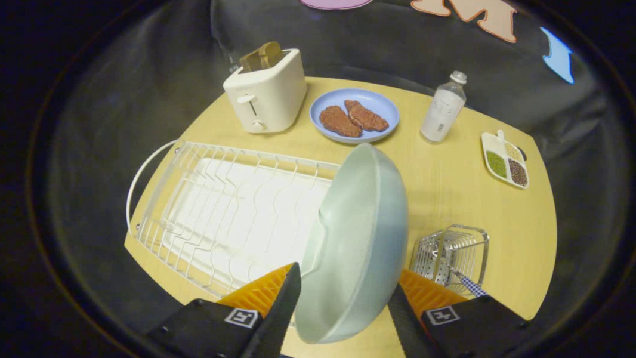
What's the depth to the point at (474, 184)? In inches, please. Its depth is about 11.7in.
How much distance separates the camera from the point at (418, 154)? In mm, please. Close to 352mm.
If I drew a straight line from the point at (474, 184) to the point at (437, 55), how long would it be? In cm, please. About 47.4cm, straight-line.
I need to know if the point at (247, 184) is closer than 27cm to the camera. no
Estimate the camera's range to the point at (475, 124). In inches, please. Close to 15.1in.
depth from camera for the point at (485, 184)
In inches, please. 11.6in from the camera.
